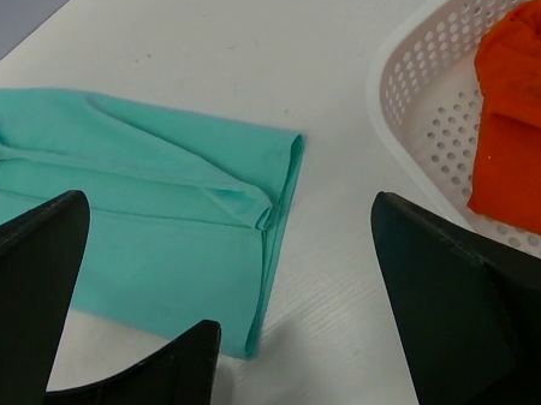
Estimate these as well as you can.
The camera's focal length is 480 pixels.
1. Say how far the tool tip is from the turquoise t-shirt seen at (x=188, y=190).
The straight-line distance between the gripper tips and the turquoise t-shirt is 322 mm.
